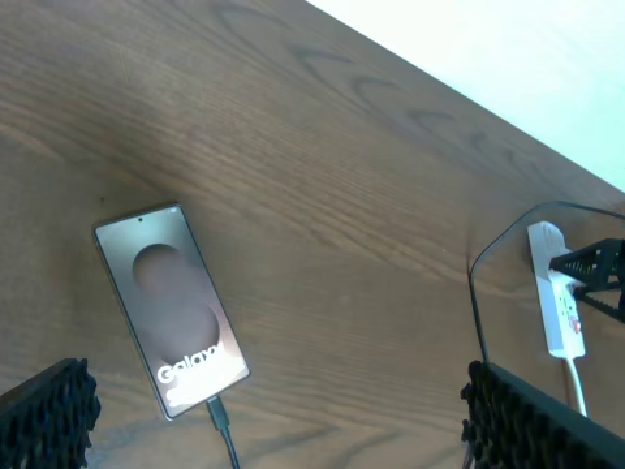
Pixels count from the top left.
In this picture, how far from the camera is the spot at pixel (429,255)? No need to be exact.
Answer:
Looks like 54 cm.
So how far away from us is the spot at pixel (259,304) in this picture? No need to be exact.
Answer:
Roughly 39 cm from the viewpoint.
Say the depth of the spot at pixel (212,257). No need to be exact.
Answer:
It's about 38 cm away.
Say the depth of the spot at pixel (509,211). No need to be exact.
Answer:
Looks like 69 cm.
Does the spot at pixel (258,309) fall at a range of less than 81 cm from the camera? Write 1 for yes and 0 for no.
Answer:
1
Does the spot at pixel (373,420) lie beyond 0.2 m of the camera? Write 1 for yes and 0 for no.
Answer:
1
